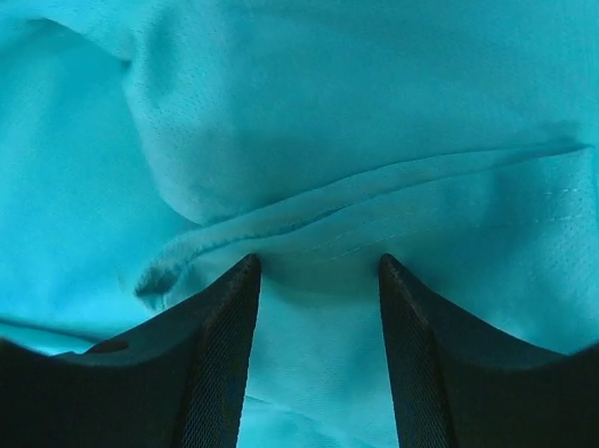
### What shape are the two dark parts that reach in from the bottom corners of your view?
They taper inward to narrow, rounded tips.

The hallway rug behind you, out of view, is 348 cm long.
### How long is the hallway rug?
348 cm

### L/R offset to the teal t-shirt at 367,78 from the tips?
0.6 inches to the right.

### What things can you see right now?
Teal fabric and two dark gripper fingers

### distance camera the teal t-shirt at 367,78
5.1 inches.

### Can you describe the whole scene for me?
I see soft teal fabric filling almost the whole view, lying in loose folds with a stitched hem running across it. My two dark gripper fingers reach in from the bottom left and bottom right, with a gap between their tips.

